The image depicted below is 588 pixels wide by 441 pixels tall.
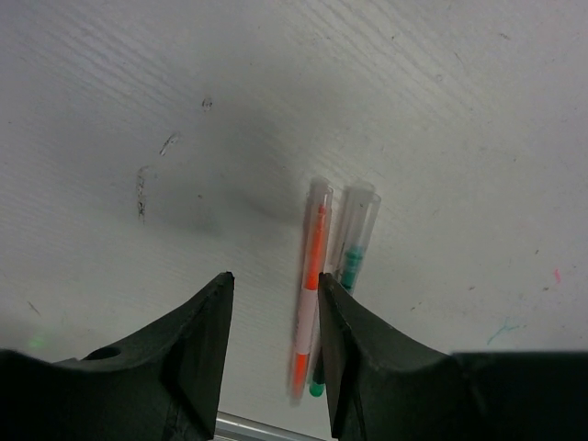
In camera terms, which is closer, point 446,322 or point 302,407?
point 446,322

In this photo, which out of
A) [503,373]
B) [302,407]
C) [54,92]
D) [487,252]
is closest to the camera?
[503,373]

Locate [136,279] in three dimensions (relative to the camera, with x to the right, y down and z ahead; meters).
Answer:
(-0.080, 0.027, 0.173)

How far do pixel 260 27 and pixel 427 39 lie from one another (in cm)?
6.4

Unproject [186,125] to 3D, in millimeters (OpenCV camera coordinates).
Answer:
(-45, -39, 140)

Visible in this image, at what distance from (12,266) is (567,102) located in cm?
26.0

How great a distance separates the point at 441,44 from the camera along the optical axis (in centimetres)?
13.8

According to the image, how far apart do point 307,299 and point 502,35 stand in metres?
0.148

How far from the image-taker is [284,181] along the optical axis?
0.158 m

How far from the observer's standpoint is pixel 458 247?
190mm

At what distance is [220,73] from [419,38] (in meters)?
0.077

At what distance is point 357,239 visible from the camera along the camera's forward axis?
17.8cm

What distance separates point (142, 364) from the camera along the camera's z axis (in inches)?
2.47

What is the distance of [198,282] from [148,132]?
0.077 meters

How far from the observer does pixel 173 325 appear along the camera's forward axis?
0.091m

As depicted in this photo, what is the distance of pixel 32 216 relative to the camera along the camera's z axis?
15.0 centimetres

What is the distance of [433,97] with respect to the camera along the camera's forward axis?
0.486ft

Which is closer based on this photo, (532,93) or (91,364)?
(91,364)

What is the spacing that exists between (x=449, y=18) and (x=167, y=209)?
137 millimetres

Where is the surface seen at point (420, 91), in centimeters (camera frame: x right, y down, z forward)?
(4.9, -5.4, 14.6)

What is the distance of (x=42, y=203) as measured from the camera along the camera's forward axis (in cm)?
14.8

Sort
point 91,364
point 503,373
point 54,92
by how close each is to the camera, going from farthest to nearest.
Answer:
point 54,92, point 91,364, point 503,373

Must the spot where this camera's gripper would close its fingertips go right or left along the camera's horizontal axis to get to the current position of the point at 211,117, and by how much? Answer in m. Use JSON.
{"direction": "left", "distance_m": 0.026}

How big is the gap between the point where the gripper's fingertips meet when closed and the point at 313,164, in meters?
0.052

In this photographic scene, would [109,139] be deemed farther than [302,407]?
No

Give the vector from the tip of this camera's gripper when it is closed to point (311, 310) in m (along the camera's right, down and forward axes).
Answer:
(0.015, 0.023, 0.049)

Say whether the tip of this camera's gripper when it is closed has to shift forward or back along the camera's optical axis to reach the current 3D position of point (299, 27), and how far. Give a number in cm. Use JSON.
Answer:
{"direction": "back", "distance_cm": 1.9}
